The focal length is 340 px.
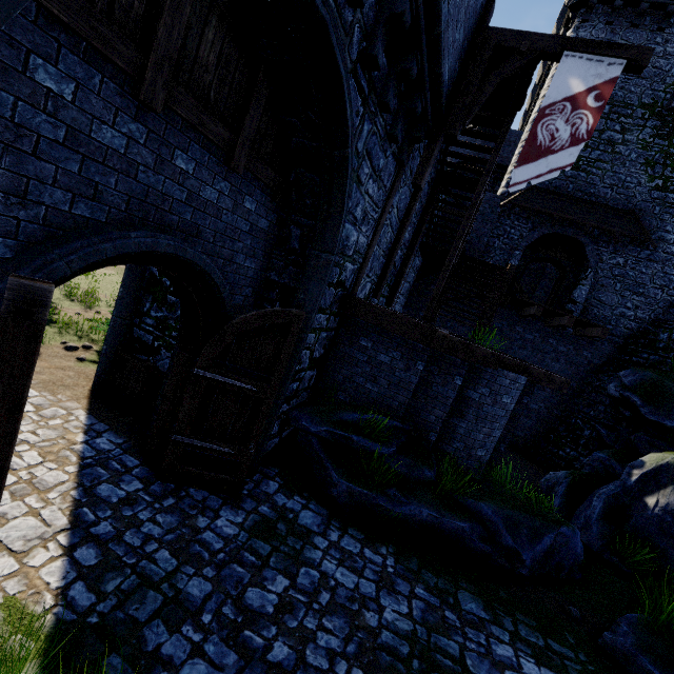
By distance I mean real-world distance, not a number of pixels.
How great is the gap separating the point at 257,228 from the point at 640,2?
68.6 ft

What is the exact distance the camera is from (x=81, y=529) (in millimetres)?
4402

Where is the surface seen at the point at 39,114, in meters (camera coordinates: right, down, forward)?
(-2.29, -1.72, 2.60)

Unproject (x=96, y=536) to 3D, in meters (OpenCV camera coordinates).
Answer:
(-3.13, 2.60, 4.38)

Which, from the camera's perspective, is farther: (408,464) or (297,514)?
(408,464)

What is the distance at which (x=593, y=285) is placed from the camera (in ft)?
50.5

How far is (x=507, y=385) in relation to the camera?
8.20 metres

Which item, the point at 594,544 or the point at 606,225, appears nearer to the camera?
the point at 594,544

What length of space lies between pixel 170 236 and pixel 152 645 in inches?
173

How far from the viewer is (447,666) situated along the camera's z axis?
13.2ft

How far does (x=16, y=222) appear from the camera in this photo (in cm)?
273

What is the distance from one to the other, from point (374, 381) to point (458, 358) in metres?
2.06

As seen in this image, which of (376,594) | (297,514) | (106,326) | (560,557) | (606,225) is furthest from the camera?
(606,225)

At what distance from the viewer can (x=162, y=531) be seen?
4.82 meters

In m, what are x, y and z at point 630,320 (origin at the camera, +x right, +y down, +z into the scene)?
(13.07, -0.73, 15.02)

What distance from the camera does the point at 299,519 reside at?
5871 mm

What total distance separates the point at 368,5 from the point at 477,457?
9.01 m

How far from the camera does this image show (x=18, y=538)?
400cm

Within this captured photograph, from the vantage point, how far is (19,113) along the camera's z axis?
8.20ft

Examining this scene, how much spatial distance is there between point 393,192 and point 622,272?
13442 millimetres

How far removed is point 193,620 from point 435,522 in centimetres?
421

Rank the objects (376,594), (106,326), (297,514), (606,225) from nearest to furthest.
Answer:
(376,594) < (297,514) < (106,326) < (606,225)

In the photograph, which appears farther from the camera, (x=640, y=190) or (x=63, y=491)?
(x=640, y=190)
